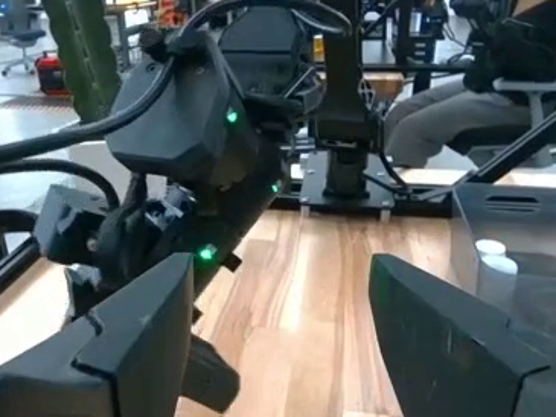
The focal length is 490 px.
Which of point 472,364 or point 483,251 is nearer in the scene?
point 472,364

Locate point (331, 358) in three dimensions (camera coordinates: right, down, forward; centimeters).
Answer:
(4.6, 13.3, 44.5)

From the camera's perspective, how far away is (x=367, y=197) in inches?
27.61

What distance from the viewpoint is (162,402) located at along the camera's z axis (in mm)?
80

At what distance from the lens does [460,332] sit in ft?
0.237

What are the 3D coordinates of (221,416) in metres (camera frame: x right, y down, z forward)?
(-0.044, 0.161, 0.385)

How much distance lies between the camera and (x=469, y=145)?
151.3 cm

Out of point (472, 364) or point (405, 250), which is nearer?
point (472, 364)

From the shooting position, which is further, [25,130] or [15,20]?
[15,20]

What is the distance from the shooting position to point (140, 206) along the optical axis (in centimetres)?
24.5

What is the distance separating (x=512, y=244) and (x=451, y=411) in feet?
1.935

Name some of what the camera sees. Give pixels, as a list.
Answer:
- seated person (518, 28)

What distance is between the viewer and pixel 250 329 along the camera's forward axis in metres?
0.478

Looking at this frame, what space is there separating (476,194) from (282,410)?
35.9cm

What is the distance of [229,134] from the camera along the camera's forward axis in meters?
0.237

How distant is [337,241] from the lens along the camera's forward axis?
2.086 ft

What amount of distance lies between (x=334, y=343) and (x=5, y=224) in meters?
0.432

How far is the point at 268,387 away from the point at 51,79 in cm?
525.8
